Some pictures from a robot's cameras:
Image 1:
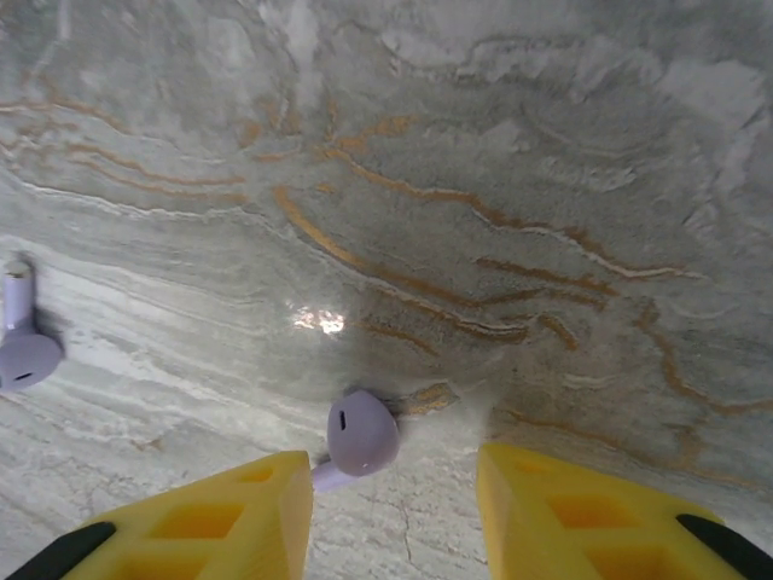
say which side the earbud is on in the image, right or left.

Left

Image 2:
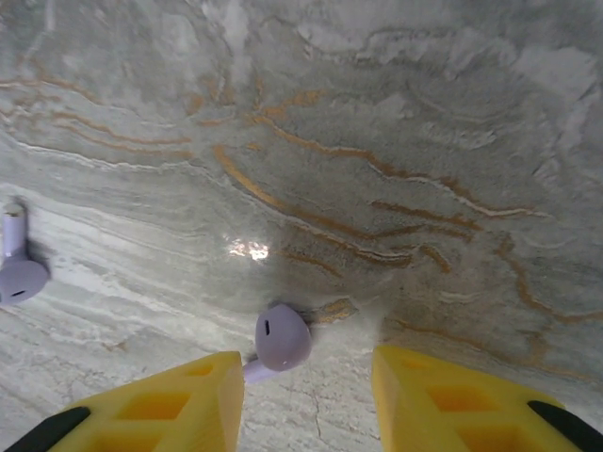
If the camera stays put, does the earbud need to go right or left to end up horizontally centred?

Right

